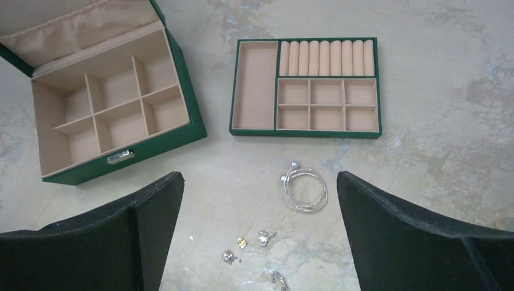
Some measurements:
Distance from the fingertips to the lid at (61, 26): 0.401 m.
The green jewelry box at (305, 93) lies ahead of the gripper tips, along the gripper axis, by 0.240 m.
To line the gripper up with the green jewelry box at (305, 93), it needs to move 0.069 m to the right.
